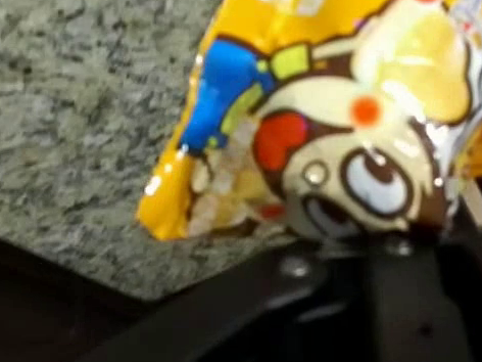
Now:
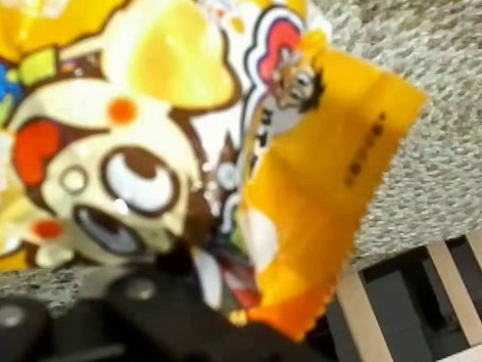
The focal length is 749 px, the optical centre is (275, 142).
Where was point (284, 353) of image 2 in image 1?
on the gripper
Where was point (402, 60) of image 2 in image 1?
hidden
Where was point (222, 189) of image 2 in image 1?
moved
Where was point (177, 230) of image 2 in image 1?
moved
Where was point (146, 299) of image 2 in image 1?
on the gripper
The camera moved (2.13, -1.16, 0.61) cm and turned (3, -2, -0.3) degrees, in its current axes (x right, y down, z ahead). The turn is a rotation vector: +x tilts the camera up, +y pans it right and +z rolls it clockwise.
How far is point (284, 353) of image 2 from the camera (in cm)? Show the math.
In image 1: it moves with the camera, so can't triangulate
Estimated depth ~ 9.2 cm
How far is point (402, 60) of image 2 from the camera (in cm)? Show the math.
In image 1: hidden, so can't triangulate
Estimated depth ~ 39.1 cm
